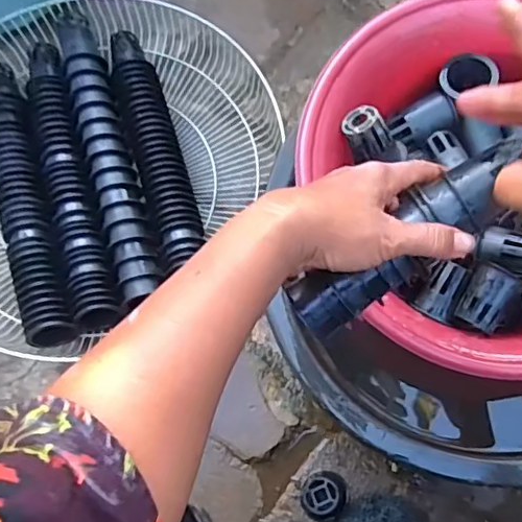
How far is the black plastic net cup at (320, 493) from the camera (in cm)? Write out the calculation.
Endpoints: (323, 470), (323, 521)
Real size ≈ 5.4 cm
Apparent size = 521 - 470 = 51 px
Focal length ≈ 590 px
Distance = focal length · real size / apparent size = 590 · 5.4 / 51 = 62.5 cm
